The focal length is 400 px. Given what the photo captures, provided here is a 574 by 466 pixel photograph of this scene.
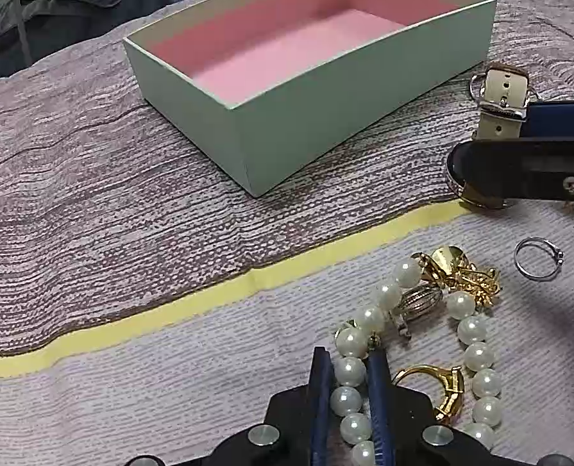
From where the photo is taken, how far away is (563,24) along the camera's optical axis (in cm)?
32.6

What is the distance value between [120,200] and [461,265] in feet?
0.539

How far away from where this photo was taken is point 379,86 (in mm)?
183

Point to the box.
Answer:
(310, 65)

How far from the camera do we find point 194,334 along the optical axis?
5.42 inches

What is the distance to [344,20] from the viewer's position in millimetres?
295

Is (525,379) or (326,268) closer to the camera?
(525,379)

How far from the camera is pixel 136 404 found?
0.397 feet

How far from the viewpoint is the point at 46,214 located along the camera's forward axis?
0.632ft

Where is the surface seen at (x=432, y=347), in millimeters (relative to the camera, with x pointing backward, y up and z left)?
(-120, -38, -47)

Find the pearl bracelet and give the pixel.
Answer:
[415,350]

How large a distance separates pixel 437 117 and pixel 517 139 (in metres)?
0.109

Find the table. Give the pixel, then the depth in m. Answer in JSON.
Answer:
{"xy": [27, 229], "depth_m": 0.187}

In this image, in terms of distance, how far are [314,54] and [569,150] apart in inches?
8.49

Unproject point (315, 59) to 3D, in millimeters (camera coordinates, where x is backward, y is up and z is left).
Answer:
(-256, 121, -16)

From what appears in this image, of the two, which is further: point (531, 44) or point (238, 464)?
point (531, 44)

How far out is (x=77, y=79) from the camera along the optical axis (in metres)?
0.304

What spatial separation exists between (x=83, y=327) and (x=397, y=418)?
0.126m

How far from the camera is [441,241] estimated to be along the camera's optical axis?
0.147 meters
